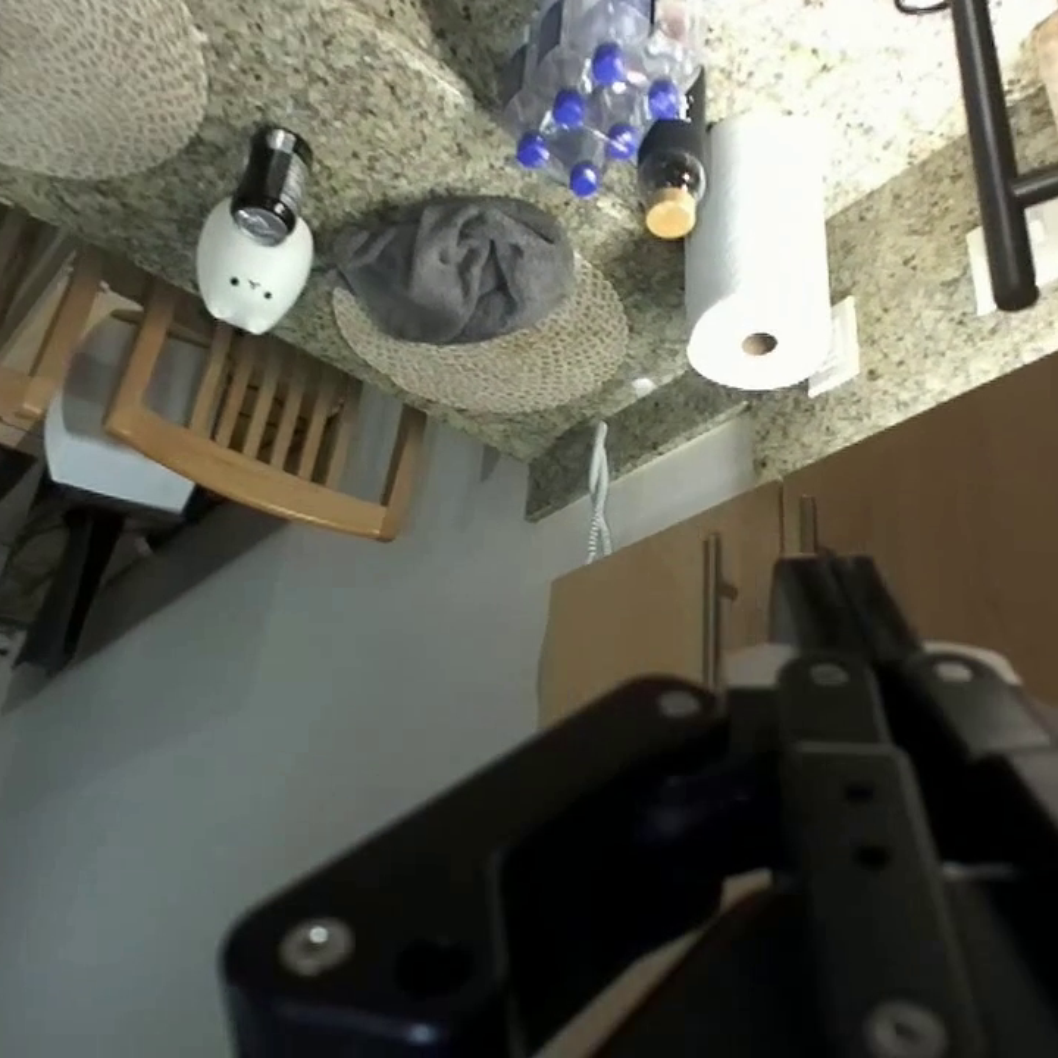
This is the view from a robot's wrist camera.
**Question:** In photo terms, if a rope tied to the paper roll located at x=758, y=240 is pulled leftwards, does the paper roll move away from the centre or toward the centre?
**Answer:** Toward the centre.

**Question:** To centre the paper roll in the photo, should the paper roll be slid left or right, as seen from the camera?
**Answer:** Left.

